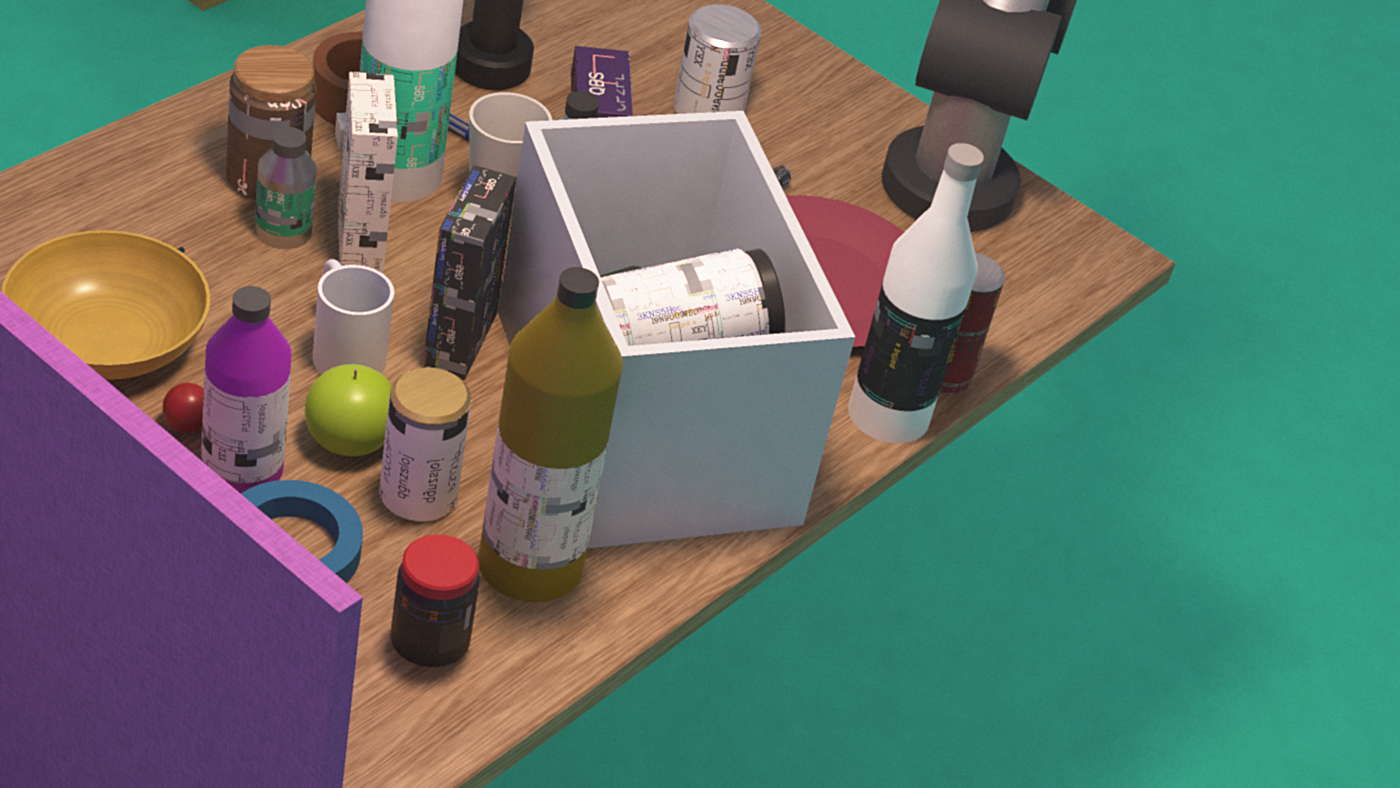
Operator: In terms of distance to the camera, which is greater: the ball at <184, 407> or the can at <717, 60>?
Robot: can
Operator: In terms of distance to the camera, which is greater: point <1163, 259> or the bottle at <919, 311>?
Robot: point <1163, 259>
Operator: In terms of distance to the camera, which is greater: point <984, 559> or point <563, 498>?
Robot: point <984, 559>
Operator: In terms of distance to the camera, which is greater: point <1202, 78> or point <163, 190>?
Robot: point <1202, 78>
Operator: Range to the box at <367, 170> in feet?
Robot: 7.2
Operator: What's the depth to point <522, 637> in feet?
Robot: 6.6
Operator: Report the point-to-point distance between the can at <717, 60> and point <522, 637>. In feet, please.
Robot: 2.4
